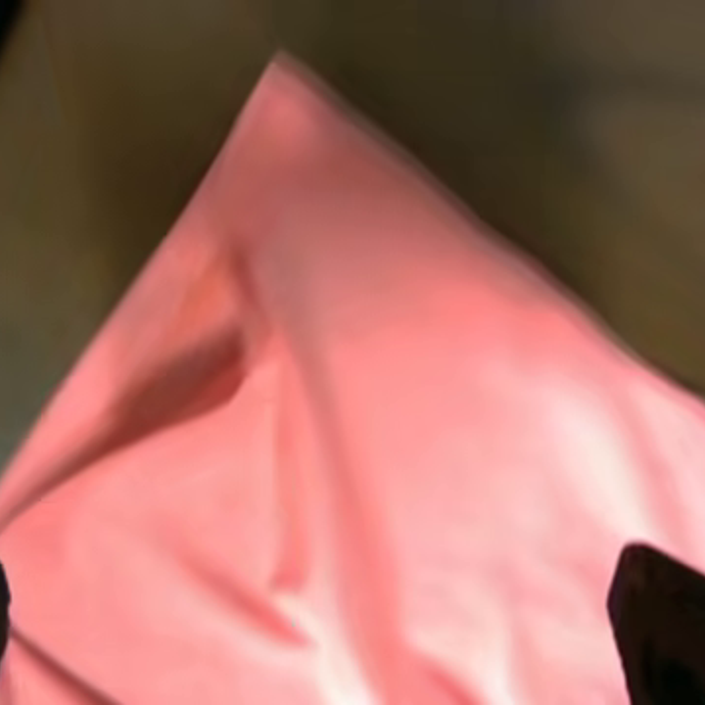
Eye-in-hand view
Q1. remaining end effector advance to the pink cloth located at (351, 461)? [mm] Answer in a sentence.
A1. Projected onto the approach axis, the distance from the fingertips to the pink cloth located at (351, 461) comes to 91mm.

Q2. can u tell if the pink cloth located at (351, 461) is left or right of gripper
Answer in a sentence.
A2. The pink cloth located at (351, 461) is positioned to the gripper's right.

